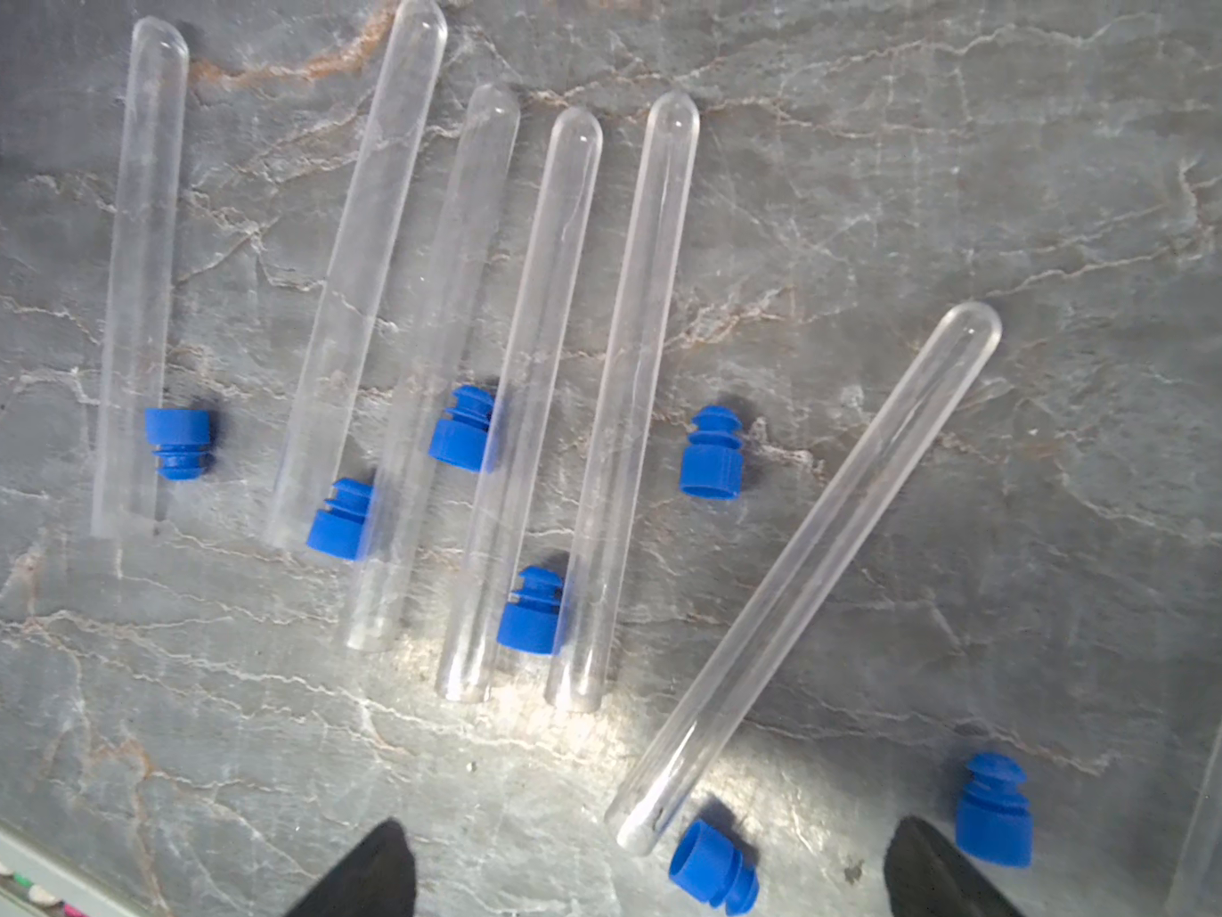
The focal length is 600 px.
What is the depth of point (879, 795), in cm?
15.2
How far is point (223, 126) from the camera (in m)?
0.192
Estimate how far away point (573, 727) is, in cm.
16.8
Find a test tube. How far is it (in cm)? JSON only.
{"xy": [888, 451], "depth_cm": 15.0}
